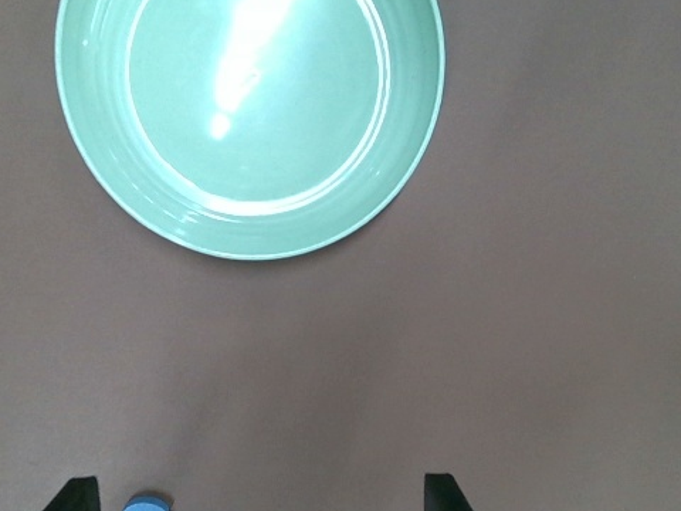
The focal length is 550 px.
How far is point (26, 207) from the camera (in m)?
0.31
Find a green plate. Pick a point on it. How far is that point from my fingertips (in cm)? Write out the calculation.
Where the fingertips would meet: pixel (262, 484), depth ~ 16.4 cm
Green plate: pixel (253, 87), depth ~ 30.3 cm
Forward = object depth - fingertip depth = 30.3 - 16.4 = 13.9 cm
Right of the fingertips ~ -1.4 cm
Down from the fingertips ~ -16.9 cm
Total distance = sqrt(forward**2 + right**2 + down**2) = sqrt(13.9**2 + (-1.4)**2 + (-16.9)**2) = 21.9 cm
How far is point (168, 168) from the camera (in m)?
0.31
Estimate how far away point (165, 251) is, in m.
0.32
